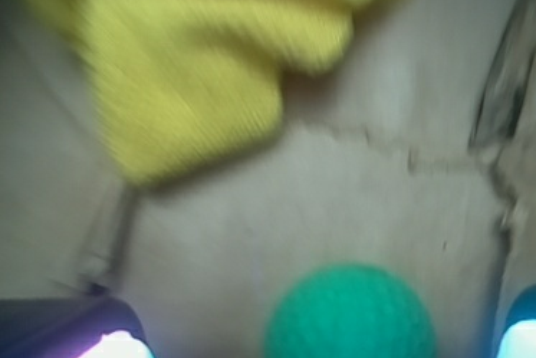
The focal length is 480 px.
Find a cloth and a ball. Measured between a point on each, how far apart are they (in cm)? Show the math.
Cloth: at (183, 13), depth ≈ 9.7 cm
Ball: at (351, 352), depth ≈ 9.6 cm
Gap in the image plane ≈ 7.8 cm
Depth gap = 9.7 - 9.6 = 0.1 cm
Straight-line distance = √(gap in the image plane² + depth gap²) = √(7.8² + 0.1²) = 7.8 cm
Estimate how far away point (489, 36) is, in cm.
13.9
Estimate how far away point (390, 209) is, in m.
0.132
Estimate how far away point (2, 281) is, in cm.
12.0
